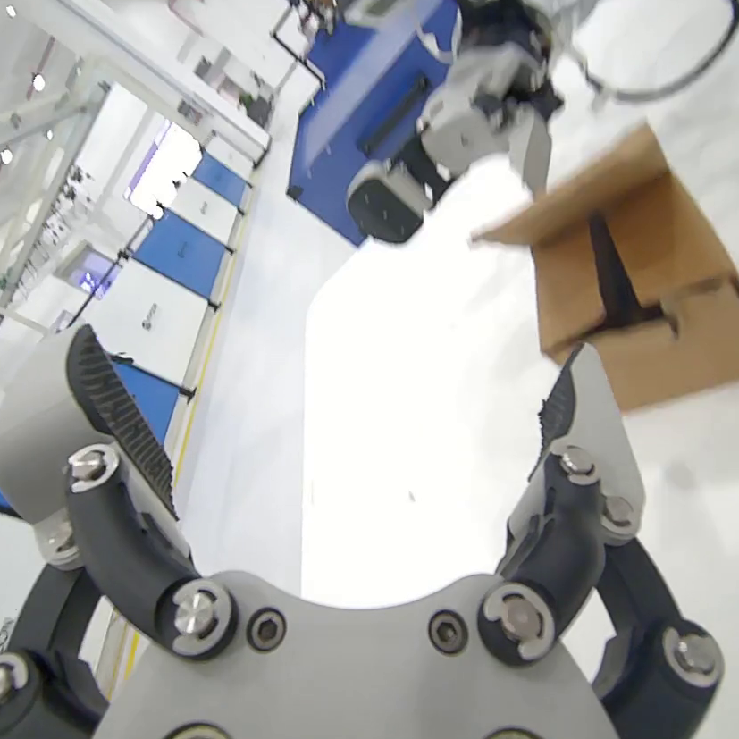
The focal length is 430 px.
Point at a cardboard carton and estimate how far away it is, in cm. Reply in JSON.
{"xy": [634, 272], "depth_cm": 19.5}
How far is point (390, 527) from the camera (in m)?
0.347
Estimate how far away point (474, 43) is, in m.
0.268
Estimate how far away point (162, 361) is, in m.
3.821
